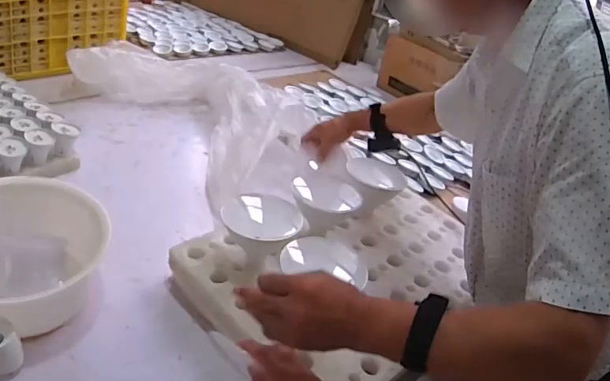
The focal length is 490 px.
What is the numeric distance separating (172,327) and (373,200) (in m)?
0.452

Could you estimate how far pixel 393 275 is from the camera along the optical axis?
2.556 ft

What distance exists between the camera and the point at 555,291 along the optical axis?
1.279 ft

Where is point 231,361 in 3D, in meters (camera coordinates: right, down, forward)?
(-0.095, 0.237, 0.639)

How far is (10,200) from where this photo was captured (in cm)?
67.9

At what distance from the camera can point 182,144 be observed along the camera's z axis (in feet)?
3.758

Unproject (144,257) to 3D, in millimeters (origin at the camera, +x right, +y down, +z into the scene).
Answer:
(-266, 112, 775)

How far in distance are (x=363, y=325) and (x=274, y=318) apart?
85mm

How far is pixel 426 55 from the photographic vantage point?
1.617 m

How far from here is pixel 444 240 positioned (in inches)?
35.81

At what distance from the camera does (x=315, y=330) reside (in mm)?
440

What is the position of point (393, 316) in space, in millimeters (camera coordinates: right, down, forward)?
(87, 116, 443)

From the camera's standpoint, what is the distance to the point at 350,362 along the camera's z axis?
605mm

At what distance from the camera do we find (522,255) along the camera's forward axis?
0.514 m
